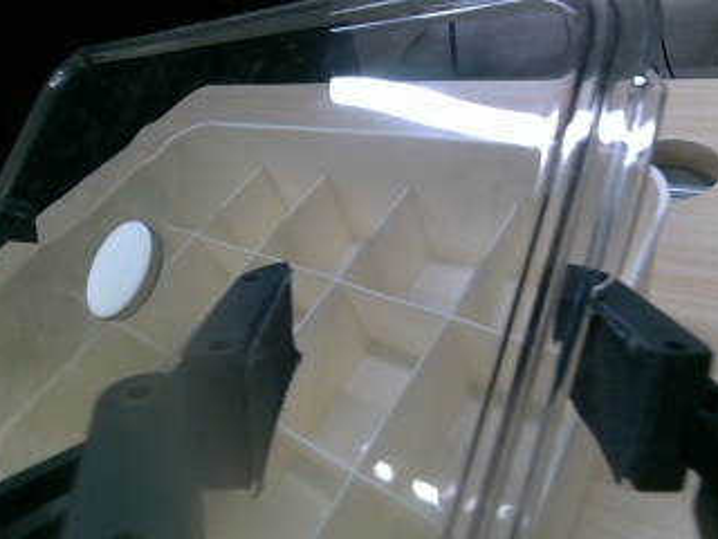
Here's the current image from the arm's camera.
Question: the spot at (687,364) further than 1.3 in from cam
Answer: yes

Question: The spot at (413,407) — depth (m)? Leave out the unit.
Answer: 0.175

